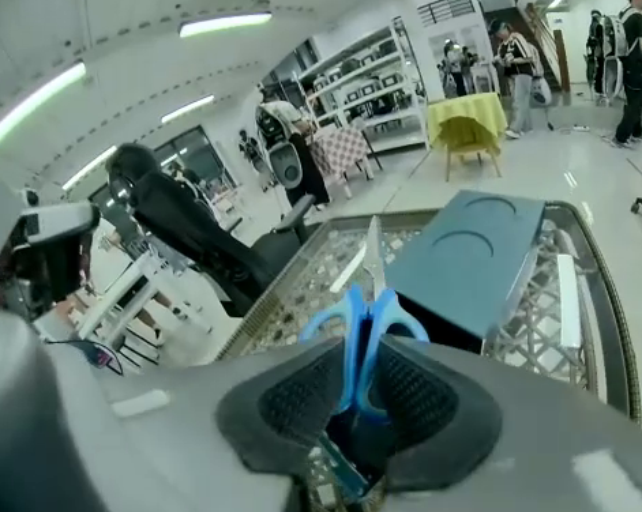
**Question:** Which one is farther, camera-wise: point (521, 165) or point (382, 66)?
**Answer:** Point (382, 66)

**Question:** Which one is farther, camera-wise: point (364, 158) or point (449, 108)?
**Answer:** Point (364, 158)

**Question:** Which one is farther, camera-wise: point (295, 225) or point (353, 98)?
**Answer:** Point (353, 98)

**Question:** What's the range from the camera to point (465, 105)?
**Answer:** ~1.00 m

